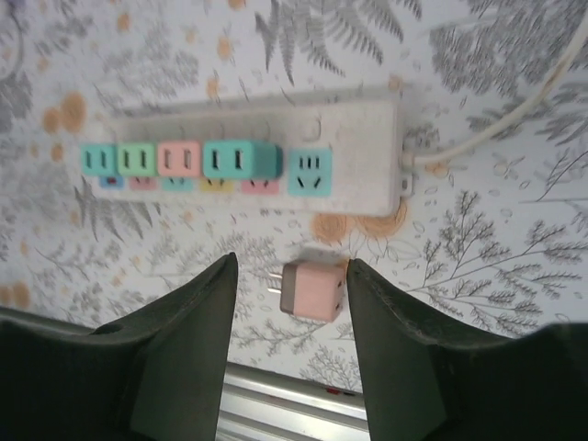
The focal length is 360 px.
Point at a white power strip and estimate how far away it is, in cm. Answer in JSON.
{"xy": [360, 130], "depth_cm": 24.6}
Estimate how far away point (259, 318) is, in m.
0.329
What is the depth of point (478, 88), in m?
0.240
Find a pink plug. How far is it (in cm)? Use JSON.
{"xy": [310, 291], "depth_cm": 27.5}
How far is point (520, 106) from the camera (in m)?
0.230
